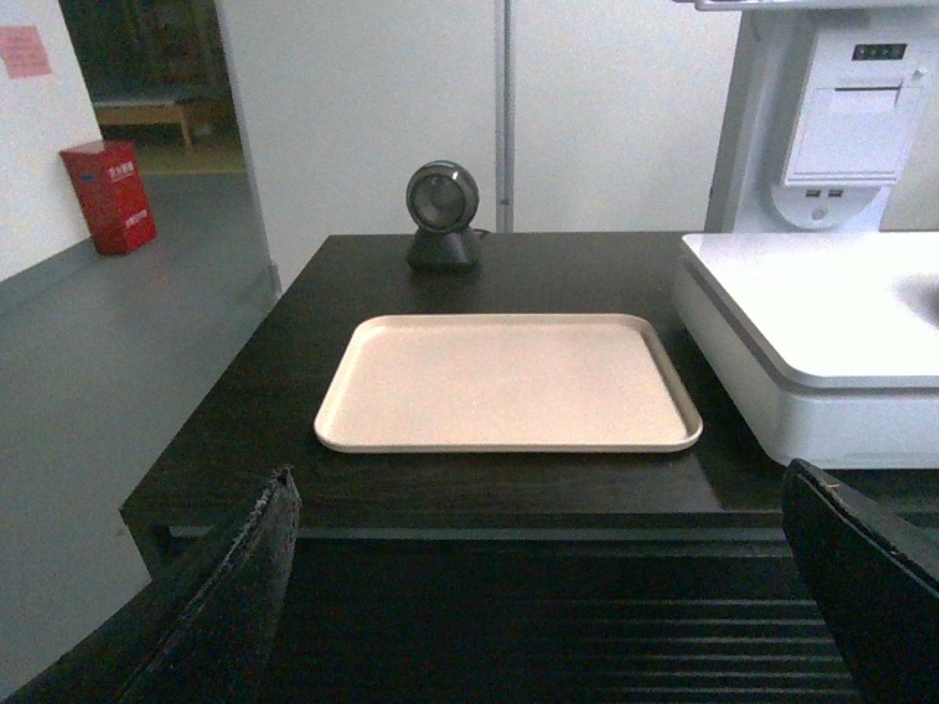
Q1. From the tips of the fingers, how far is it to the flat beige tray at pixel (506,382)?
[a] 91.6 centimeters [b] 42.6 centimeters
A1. [b]

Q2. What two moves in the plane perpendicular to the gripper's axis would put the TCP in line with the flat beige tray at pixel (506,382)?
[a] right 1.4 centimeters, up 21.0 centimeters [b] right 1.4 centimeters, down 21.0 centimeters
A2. [b]

